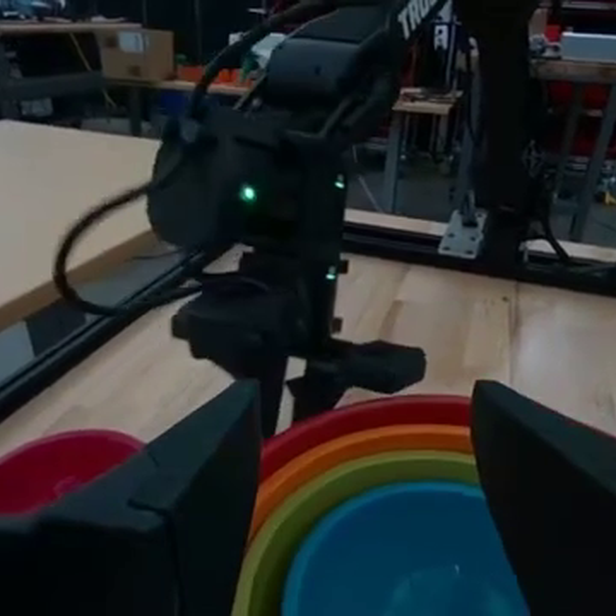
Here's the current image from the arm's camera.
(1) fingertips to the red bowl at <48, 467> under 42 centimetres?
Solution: Yes.
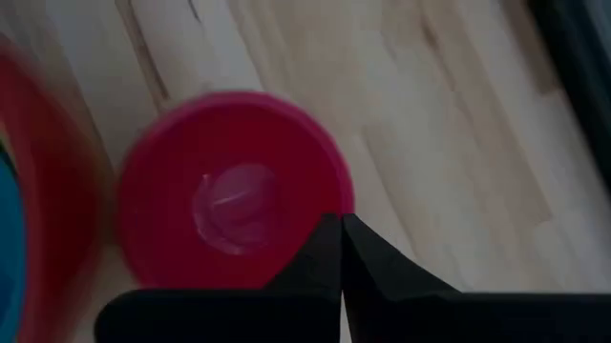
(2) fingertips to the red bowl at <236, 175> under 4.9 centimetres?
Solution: No.
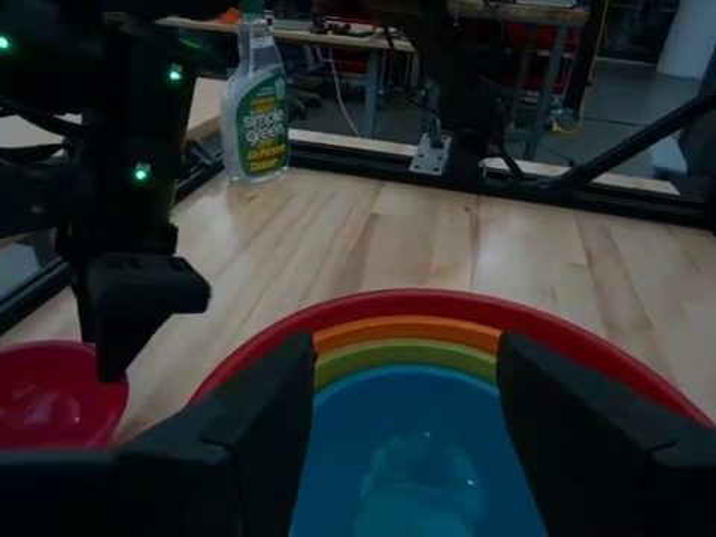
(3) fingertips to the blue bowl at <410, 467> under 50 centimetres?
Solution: Yes.
